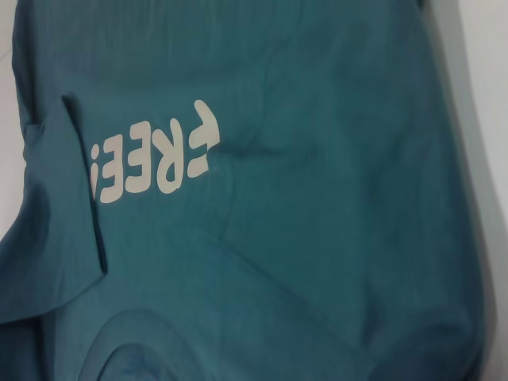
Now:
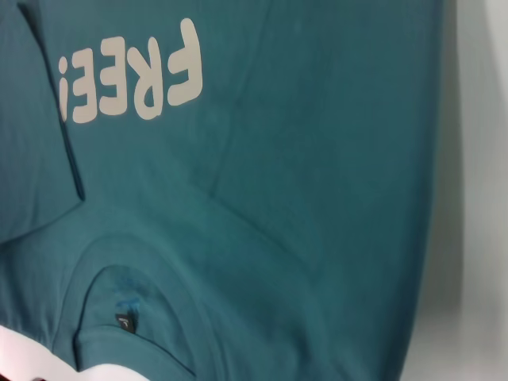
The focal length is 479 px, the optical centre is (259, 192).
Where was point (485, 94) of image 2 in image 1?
out of view
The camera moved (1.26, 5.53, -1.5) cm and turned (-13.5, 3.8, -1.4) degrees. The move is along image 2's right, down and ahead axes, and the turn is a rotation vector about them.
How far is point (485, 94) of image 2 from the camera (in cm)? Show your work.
Same point in image 1: out of view, so can't triangulate
Depth by eye ≈ 19.2 cm
